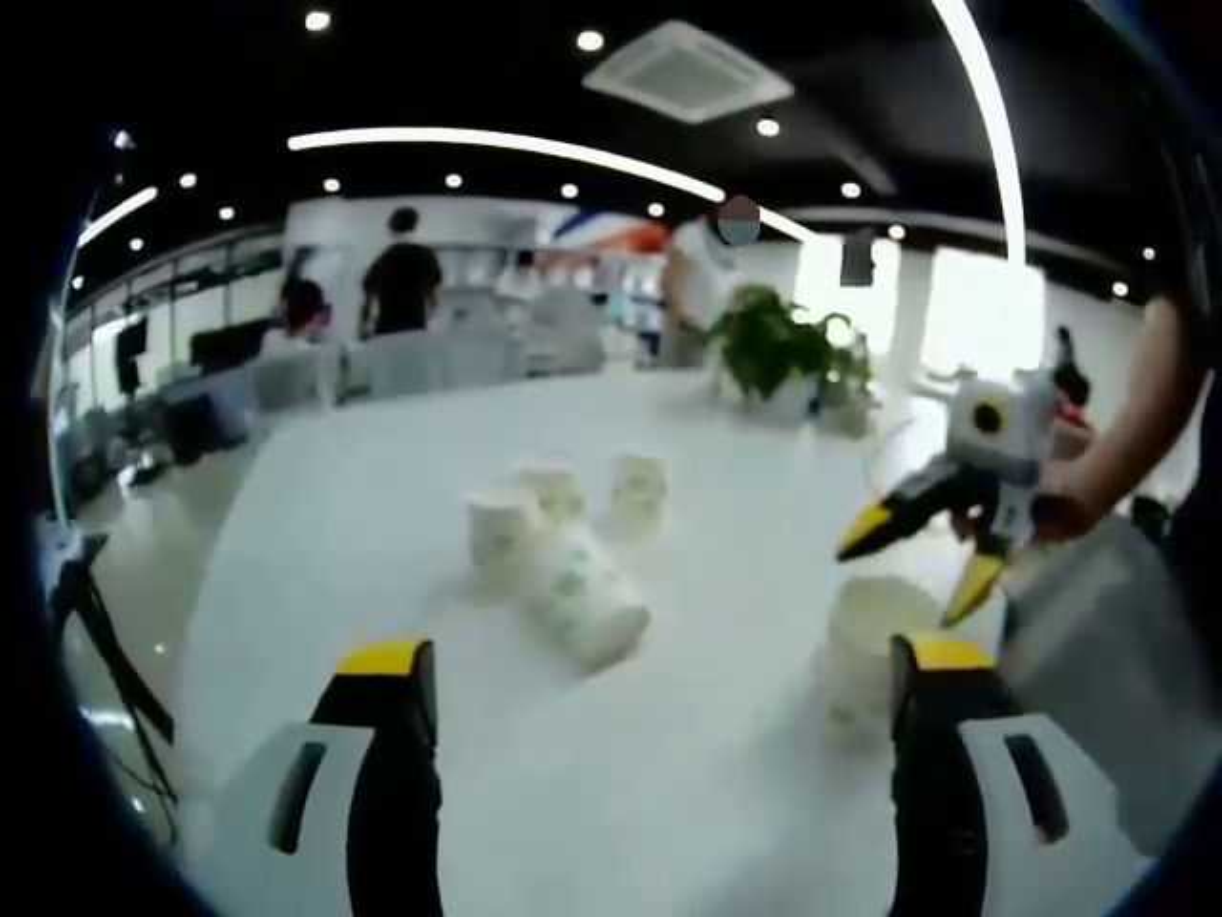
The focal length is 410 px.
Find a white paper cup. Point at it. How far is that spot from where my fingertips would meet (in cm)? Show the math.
Where the fingertips would meet: at (643, 626), depth ≈ 12.4 cm
White paper cup: at (638, 472), depth ≈ 39.4 cm
Forward = object depth − fingertip depth = 39.4 − 12.4 = 27.0 cm
Right of the fingertips ≈ -0.9 cm
Down from the fingertips ≈ -4.7 cm
Distance = √(forward² + right² + down²) = √(27.0² + (-0.9)² + (-4.7)²) = 27.4 cm
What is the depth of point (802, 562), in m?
0.379
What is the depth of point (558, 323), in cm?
247.9
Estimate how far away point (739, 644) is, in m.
0.274
